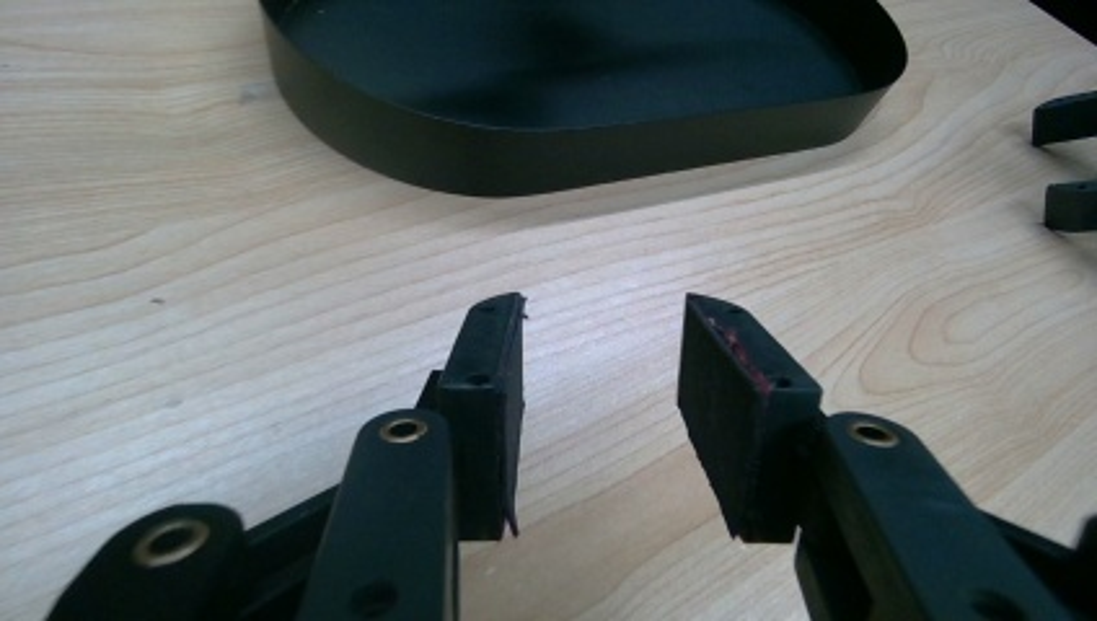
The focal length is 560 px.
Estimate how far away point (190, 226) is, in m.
0.162
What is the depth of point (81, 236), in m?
0.153
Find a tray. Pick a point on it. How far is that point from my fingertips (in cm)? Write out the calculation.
Where the fingertips would meet: at (596, 348), depth ≈ 11.4 cm
Tray: at (492, 97), depth ≈ 22.3 cm
Forward = object depth − fingertip depth = 22.3 − 11.4 = 10.9 cm
Right of the fingertips ≈ -3.2 cm
Down from the fingertips ≈ -9.3 cm
Straight-line distance = √(forward² + right² + down²) = √(10.9² + (-3.2)² + (-9.3)²) = 14.7 cm
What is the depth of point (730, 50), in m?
0.288
